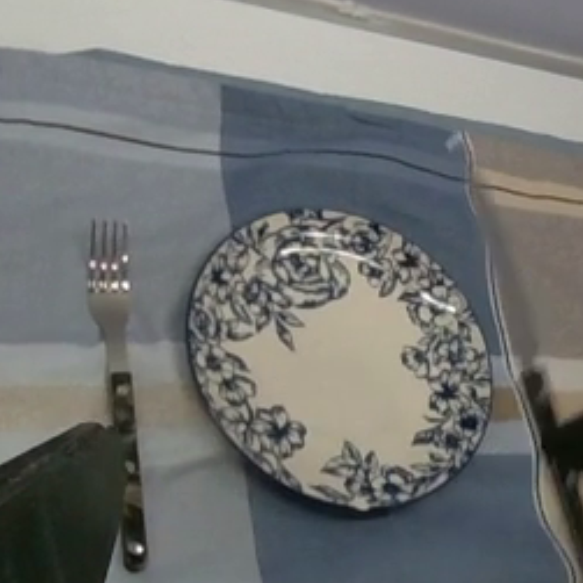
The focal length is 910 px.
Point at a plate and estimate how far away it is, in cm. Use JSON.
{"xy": [337, 347], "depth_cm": 60.8}
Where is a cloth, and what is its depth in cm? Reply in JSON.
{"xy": [54, 145], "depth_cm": 57.6}
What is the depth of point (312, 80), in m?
0.71
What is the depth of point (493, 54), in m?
0.83
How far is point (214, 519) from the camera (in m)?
0.52
